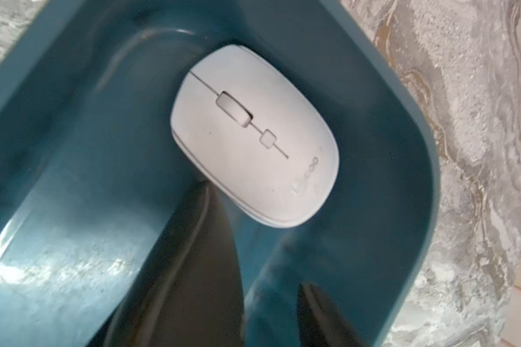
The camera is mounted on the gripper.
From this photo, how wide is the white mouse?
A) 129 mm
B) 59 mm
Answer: B)
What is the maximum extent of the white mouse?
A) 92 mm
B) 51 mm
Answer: A)
